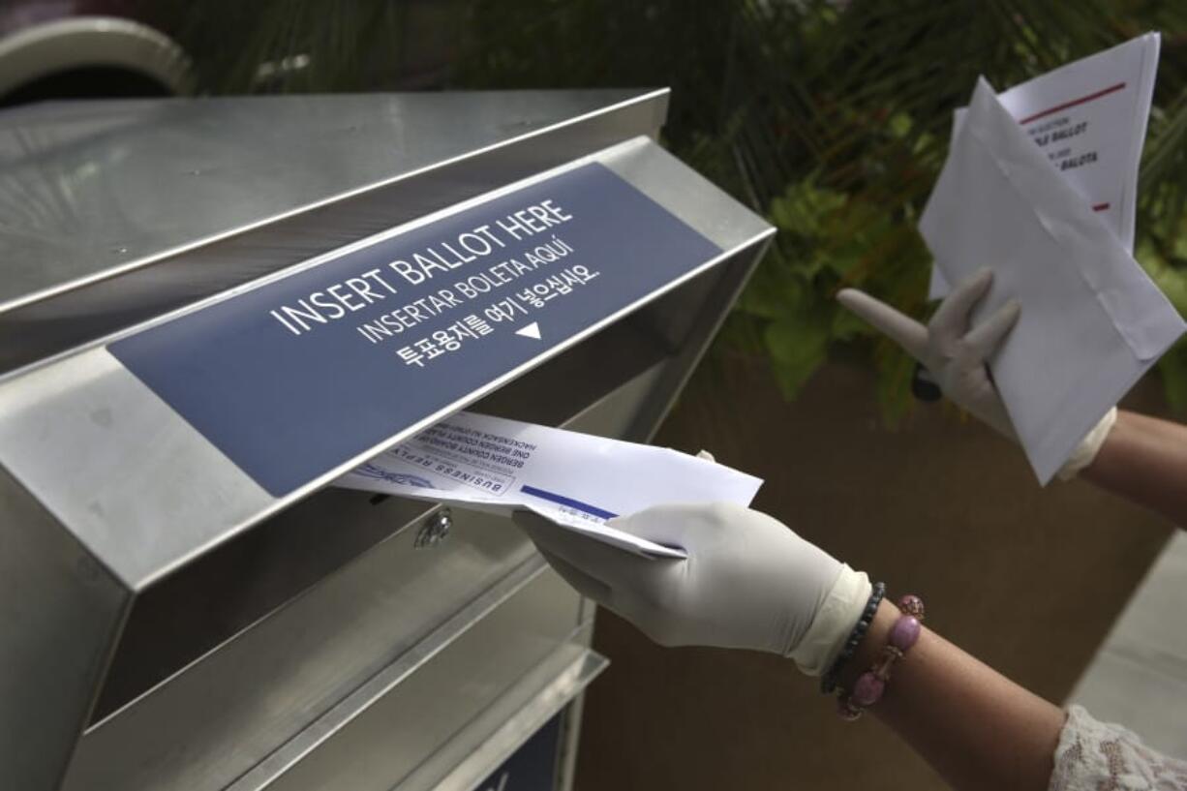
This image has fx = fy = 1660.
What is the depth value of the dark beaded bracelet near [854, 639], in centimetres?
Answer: 82.7 centimetres
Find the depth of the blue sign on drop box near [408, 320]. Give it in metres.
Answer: 0.708 metres
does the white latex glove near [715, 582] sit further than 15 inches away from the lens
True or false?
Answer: True
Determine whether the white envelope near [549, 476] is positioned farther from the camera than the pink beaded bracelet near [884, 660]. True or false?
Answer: False
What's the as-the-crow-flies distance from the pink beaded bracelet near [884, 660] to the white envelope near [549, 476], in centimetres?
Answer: 23.4 centimetres
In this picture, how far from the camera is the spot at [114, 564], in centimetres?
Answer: 58.5 centimetres
